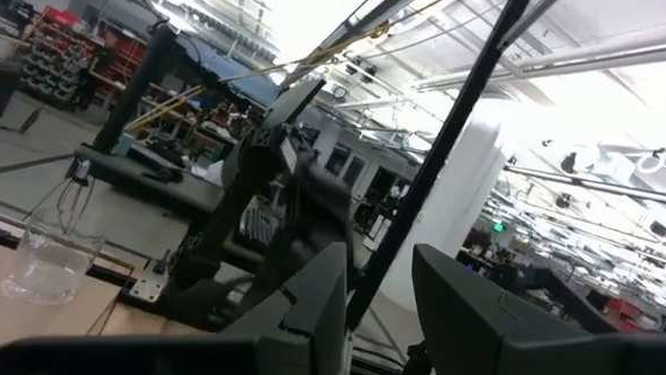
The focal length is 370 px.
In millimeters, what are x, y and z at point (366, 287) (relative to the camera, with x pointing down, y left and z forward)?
(215, -72, 795)

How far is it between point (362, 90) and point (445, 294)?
498.5 cm

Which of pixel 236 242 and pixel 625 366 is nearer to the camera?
pixel 625 366

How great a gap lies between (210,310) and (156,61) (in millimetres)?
701

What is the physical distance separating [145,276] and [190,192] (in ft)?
1.199

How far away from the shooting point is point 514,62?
3281mm

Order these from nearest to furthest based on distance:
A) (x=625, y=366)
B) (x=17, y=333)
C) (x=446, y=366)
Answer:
(x=625, y=366), (x=446, y=366), (x=17, y=333)

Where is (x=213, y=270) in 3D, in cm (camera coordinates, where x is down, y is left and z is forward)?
(16.4, 23.5, 74.1)

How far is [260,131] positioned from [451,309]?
0.599 m

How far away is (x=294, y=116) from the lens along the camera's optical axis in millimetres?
1083

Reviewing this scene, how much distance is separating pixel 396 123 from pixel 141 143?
403.9 centimetres

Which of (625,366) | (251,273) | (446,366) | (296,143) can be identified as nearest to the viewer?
(625,366)

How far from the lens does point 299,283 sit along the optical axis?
7.7 cm

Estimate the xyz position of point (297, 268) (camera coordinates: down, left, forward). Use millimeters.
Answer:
(89, 38, 406)

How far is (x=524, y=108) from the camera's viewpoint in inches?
147.73

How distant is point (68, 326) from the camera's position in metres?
0.377

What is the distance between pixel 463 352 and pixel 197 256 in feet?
2.349

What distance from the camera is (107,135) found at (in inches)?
41.05

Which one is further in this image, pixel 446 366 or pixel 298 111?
pixel 298 111

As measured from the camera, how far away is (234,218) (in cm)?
70.5

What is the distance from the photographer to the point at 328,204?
17.33 inches

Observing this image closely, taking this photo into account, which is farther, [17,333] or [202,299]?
[202,299]

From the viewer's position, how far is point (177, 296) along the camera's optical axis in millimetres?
730
